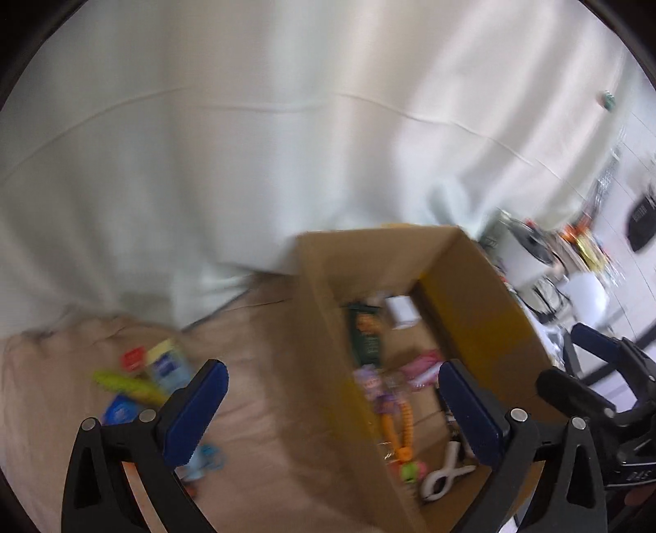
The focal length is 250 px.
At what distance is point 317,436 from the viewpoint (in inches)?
10.83

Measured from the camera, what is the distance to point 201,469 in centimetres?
20.9

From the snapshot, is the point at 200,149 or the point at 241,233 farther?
the point at 241,233

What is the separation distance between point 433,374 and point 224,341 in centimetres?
30.3

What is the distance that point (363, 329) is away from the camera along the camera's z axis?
13.90 inches

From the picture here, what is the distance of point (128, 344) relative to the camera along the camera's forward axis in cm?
28.9

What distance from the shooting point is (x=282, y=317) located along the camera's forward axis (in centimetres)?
37.3

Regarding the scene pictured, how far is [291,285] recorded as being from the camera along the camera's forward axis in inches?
16.01

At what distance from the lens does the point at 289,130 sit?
20.4 centimetres

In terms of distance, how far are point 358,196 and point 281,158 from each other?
4.67 inches

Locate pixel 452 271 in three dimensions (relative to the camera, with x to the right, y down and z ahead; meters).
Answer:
(0.194, -0.014, 0.356)

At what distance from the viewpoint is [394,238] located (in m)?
0.303

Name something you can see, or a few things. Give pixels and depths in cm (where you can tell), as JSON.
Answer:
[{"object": "beige cloth", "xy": [262, 368], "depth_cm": 32.2}, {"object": "yellow lid", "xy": [160, 350], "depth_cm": 28.5}, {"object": "blue packet", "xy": [118, 412]}, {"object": "open cardboard box", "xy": [471, 287], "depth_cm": 33.0}]

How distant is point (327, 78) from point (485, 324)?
365 millimetres

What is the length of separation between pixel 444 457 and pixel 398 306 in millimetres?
247

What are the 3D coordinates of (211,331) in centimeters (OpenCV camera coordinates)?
(-17.1, 7.5, 34.1)

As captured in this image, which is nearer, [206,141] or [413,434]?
[206,141]

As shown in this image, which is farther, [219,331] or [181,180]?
[219,331]
